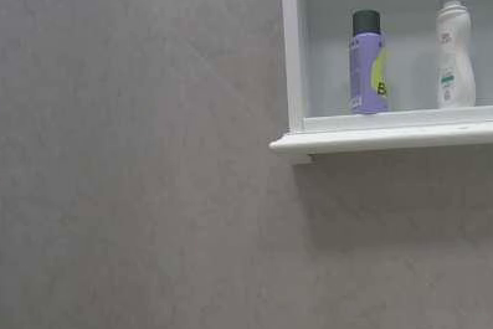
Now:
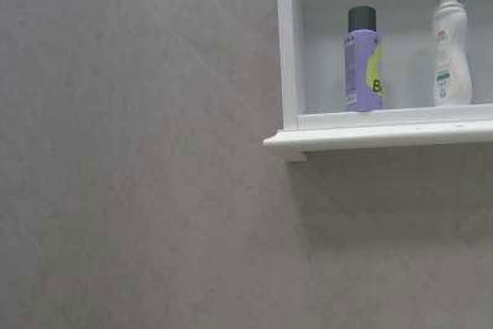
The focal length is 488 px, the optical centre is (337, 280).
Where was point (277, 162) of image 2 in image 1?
[283, 164]
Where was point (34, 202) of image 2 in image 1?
[43, 207]
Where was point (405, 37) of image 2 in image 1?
[409, 40]
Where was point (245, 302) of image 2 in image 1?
[252, 304]
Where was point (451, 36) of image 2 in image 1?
[455, 39]
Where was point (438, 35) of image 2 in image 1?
[443, 38]
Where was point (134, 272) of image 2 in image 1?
[142, 275]
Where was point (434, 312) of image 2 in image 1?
[439, 312]
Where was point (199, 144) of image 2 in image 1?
[205, 148]
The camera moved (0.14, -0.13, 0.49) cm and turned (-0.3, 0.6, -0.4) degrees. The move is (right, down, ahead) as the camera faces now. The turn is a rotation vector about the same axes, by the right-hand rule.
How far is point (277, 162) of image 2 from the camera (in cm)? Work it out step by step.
Match in image 1: (283, 164)
Lens distortion: small
With the camera's turn undone = (283, 164) rotated by (0.3, -0.6, 0.4) degrees = (279, 161)
Disparity in x = 279 - 277 = 2 px, too small to triangulate
Depth by eye ~ 67.6 cm
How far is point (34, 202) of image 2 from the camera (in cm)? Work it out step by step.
Match in image 1: (43, 207)
Lens distortion: small
With the camera's turn undone = (43, 207) rotated by (0.3, -0.6, 0.4) degrees = (36, 202)
Disparity in x = 36 - 34 = 2 px, too small to triangulate
Depth by eye ~ 71.2 cm
